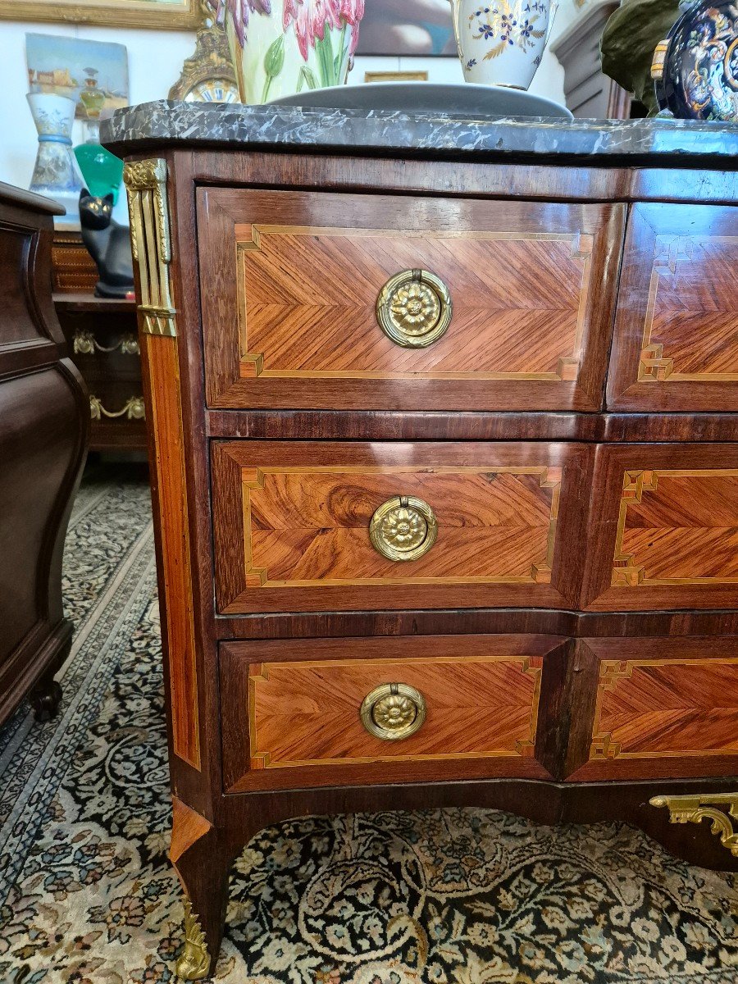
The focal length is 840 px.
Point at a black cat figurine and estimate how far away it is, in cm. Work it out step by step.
Location: (107, 245)
Endpoints: (85, 188), (122, 296)
Apparent size = √((122 - 85)² + (296 - 188)²) = 114 px
Real size ≈ 20.3 cm
Distance from the camera = focal length · real size / apparent size = 840 · 20.3 / 114 = 149.6 cm
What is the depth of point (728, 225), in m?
0.498
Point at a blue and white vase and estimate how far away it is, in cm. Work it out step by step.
Location: (56, 153)
Endpoints: (47, 93), (67, 227)
Apparent size = √((67 - 47)² + (227 - 93)²) = 135 px
Real size ≈ 25.9 cm
Distance from the camera = focal length · real size / apparent size = 840 · 25.9 / 135 = 161.2 cm
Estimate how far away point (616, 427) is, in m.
0.516
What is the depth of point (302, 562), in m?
0.531
